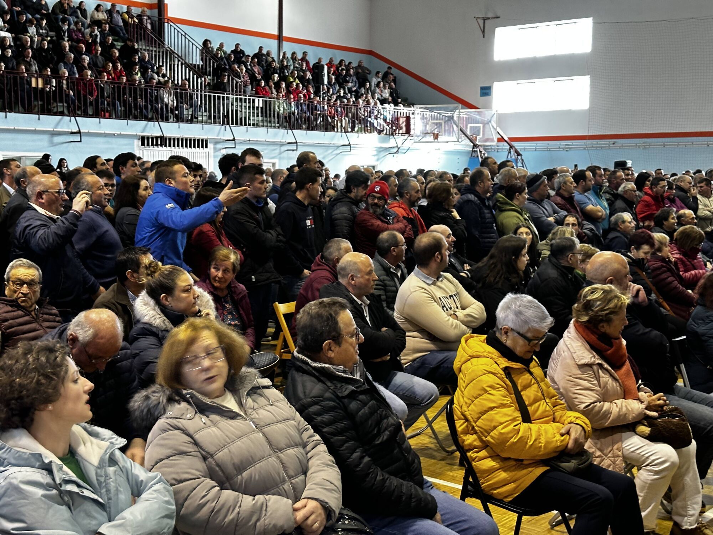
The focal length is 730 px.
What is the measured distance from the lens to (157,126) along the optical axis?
48.8 feet

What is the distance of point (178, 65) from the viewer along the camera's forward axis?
18.2 m

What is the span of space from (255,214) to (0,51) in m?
9.48

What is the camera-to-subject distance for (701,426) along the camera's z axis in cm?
388

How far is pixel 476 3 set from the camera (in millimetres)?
23547

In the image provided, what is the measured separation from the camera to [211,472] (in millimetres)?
2324

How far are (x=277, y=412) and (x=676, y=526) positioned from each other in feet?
7.45

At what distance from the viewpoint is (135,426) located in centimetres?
250

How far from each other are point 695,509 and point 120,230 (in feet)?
13.1

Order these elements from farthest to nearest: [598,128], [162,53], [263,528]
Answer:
[598,128] > [162,53] > [263,528]

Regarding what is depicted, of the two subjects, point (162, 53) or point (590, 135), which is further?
point (590, 135)

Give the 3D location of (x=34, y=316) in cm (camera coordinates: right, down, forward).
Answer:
(-161, 24, 366)

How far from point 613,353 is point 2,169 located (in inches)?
206

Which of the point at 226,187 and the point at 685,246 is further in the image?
the point at 685,246

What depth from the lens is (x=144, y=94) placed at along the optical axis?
14695 mm

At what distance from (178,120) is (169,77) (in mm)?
2597

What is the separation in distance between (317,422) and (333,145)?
54.5ft

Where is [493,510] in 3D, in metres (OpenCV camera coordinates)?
(0.72, 1.28, 3.87)

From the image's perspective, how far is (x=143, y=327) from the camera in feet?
10.6

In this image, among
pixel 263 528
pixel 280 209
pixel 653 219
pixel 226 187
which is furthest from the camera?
pixel 653 219

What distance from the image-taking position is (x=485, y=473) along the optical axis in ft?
10.1

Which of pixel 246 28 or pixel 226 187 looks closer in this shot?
pixel 226 187

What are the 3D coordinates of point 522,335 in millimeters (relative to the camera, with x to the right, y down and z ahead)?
(713, 294, 3156)
